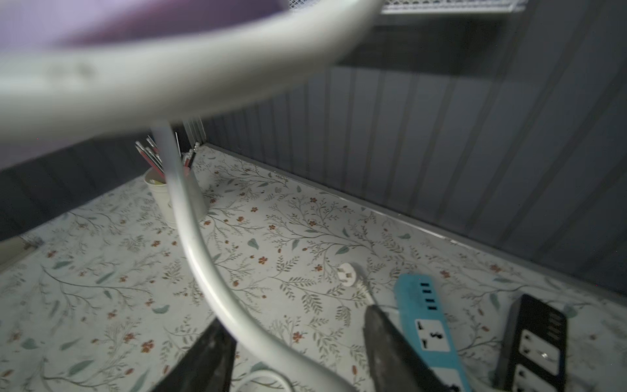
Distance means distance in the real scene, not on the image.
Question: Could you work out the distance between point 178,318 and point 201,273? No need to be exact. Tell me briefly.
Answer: Roughly 36 cm in a straight line.

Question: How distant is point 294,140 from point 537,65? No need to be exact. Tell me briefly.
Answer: Best guess: 46 cm.

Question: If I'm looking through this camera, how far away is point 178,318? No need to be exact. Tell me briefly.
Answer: It's 34 cm away.

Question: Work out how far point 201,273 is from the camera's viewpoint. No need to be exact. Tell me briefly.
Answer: 7 cm.

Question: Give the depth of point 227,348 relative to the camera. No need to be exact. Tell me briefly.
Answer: Approximately 7 cm.

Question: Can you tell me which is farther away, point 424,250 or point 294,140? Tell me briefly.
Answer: Point 294,140 sits farther back.

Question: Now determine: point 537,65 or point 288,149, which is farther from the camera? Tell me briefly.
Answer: Point 288,149 is deeper.

